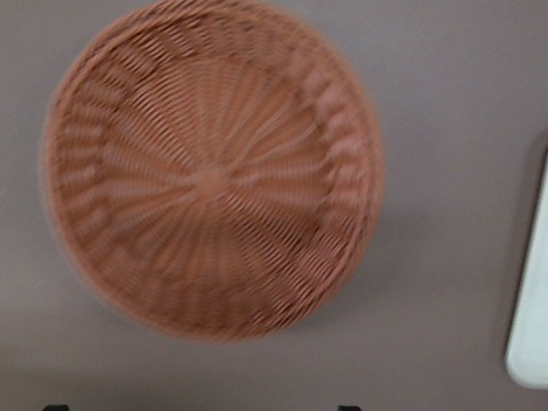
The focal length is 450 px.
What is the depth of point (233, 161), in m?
0.424
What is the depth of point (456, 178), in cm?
42.2
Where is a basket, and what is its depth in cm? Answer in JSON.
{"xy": [211, 167], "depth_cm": 42.7}
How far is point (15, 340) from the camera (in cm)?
50.5
